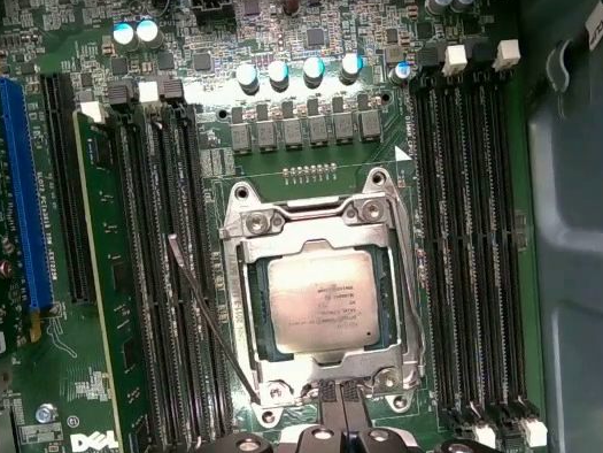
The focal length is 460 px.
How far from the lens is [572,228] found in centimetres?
17.1

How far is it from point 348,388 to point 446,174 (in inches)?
3.64

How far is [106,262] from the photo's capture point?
0.162 meters

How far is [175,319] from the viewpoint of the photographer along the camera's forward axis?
184mm

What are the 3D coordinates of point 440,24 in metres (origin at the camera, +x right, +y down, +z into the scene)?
(0.056, -0.081, 0.184)

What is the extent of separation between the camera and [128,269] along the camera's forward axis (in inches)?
7.02

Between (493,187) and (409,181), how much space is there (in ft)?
0.113

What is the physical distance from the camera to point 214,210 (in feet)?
0.609

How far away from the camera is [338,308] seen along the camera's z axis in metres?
0.179

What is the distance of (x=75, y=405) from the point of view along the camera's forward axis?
0.616 ft

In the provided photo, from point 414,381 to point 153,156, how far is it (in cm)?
13.9

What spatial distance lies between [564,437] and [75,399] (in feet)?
0.670

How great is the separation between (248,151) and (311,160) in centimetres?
2.6

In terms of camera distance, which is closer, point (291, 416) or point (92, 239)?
point (92, 239)

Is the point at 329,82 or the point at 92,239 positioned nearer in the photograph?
the point at 92,239

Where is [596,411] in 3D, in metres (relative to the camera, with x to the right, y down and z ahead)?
(0.107, 0.067, 0.160)

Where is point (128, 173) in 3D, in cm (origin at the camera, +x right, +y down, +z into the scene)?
(-6.8, -2.1, 18.0)

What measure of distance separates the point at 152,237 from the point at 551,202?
0.161 m

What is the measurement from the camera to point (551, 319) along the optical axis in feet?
0.598

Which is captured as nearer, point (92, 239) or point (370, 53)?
point (92, 239)

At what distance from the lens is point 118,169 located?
0.179 meters
